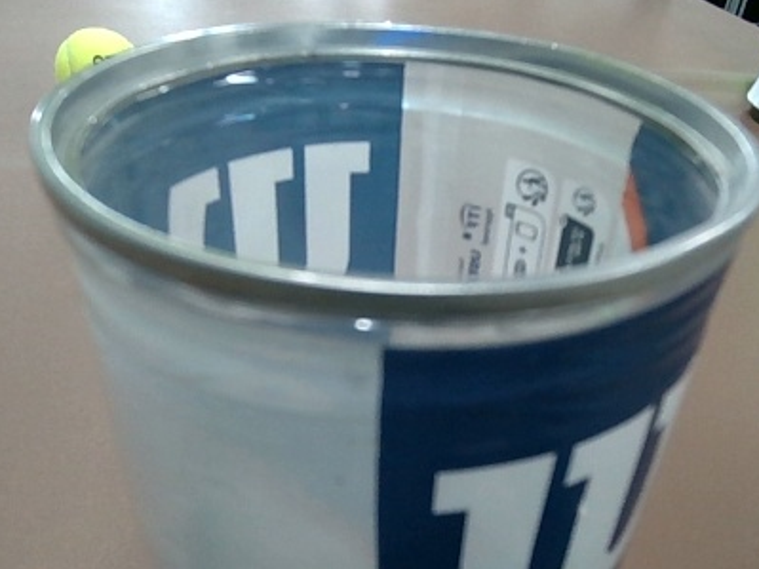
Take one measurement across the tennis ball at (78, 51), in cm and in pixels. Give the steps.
Actual size ≈ 5.3 cm
Edge pixels: (55, 63), (117, 33)
Size in pixels = sqrt((117 - 55)^2 + (63 - 33)^2) = 69 px
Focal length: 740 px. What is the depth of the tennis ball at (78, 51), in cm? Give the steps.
Distance from the camera = focal length * actual size / size in pixels = 740 * 5.3 / 69 = 56.8 cm
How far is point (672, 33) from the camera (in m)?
1.013
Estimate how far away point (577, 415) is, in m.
0.079
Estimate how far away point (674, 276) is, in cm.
7.6
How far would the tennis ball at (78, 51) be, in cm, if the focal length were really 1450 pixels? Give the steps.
Distance from the camera = focal length * actual size / size in pixels = 1450 * 5.3 / 69 = 111.4 cm
